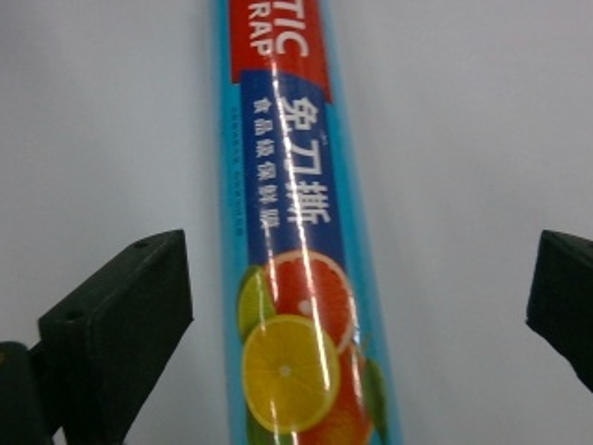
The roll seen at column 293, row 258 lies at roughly 0.127 m from the camera.
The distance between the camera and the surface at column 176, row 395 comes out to 0.163 m.
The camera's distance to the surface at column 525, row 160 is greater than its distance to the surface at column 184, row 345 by 0.044 m.
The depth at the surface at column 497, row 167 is 0.211 m.
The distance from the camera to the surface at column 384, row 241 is 0.192 m.
